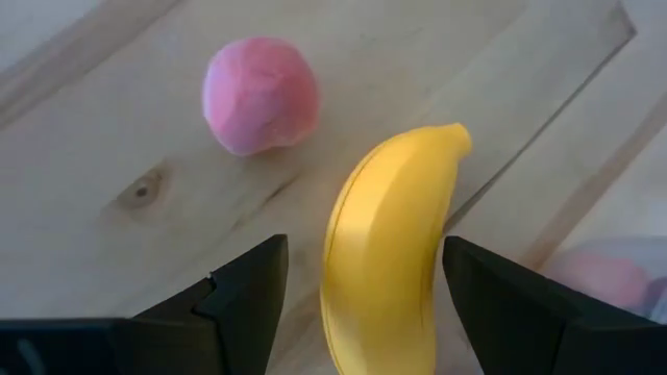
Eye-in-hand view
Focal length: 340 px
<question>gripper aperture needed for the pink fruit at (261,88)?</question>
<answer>32 millimetres.</answer>
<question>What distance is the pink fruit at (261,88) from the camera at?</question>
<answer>88 millimetres.</answer>
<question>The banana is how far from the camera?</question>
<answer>97 millimetres.</answer>
